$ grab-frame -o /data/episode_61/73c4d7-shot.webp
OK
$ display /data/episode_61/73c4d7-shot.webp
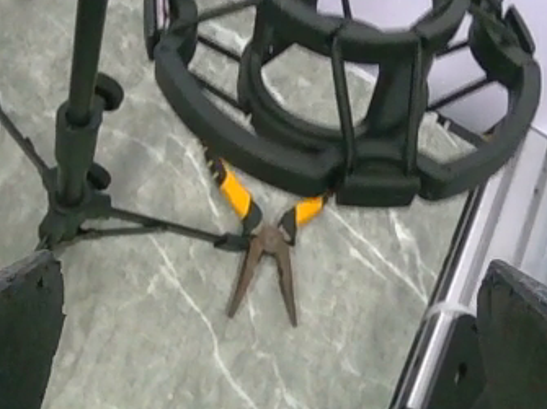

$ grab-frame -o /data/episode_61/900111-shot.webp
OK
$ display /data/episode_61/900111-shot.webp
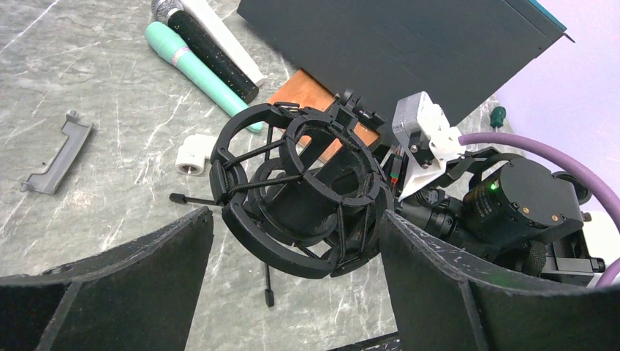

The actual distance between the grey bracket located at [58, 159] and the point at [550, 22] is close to 66.0 centimetres.
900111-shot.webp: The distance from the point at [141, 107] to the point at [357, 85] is 35.7 centimetres.
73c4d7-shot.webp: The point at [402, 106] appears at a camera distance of 15.2 centimetres.
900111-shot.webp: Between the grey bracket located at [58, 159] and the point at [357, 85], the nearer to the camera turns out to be the grey bracket located at [58, 159].
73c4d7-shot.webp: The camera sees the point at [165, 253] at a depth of 46.4 centimetres.
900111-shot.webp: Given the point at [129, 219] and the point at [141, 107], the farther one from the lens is the point at [141, 107].
